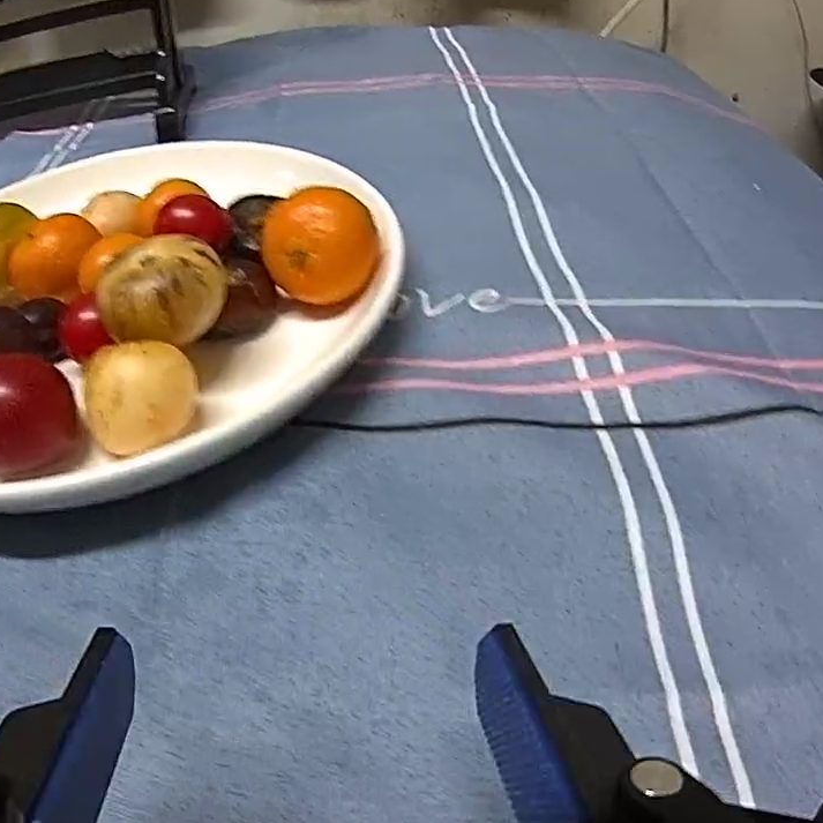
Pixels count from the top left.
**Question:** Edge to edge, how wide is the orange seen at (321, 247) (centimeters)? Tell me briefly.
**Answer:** About 4.5cm.

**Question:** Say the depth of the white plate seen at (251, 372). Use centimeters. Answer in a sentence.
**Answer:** The depth is 26.0cm.

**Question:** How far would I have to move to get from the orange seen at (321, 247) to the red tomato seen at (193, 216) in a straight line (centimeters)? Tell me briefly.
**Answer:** Roughly 6.3cm.

